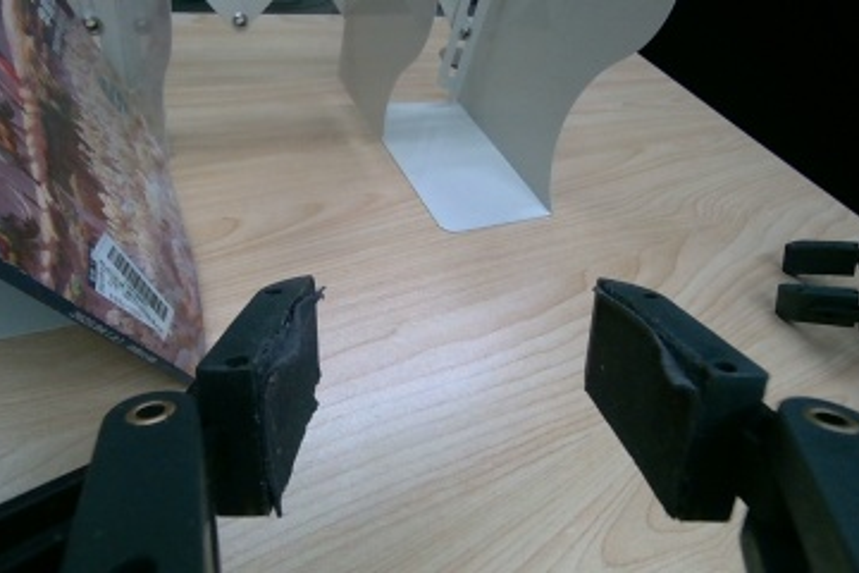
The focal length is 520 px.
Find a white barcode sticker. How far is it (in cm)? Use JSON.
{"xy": [122, 285], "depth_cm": 17.8}
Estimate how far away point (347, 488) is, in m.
0.201
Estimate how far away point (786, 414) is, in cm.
6.3
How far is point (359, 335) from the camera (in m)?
0.248
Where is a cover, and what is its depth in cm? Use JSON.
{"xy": [36, 189], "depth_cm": 15.7}
